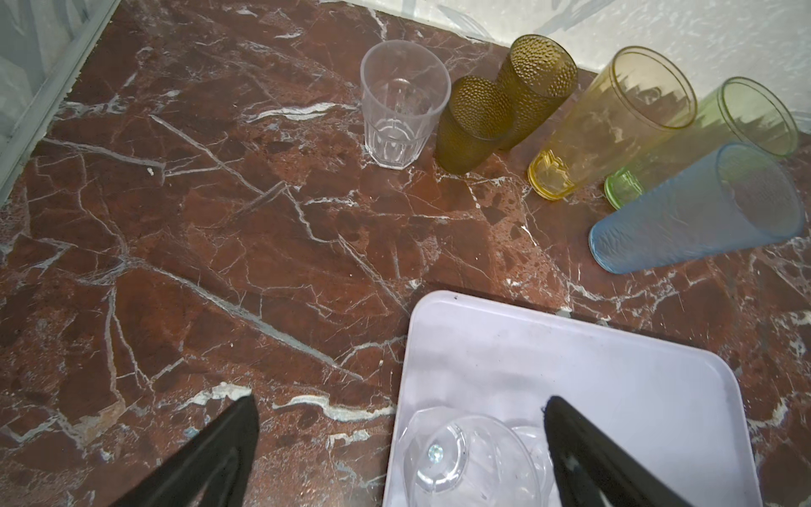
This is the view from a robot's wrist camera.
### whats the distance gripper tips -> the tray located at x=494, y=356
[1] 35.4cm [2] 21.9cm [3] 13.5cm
[2]

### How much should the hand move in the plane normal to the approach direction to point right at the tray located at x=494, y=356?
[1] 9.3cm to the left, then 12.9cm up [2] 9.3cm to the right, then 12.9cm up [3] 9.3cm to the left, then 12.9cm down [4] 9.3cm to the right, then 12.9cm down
[4]

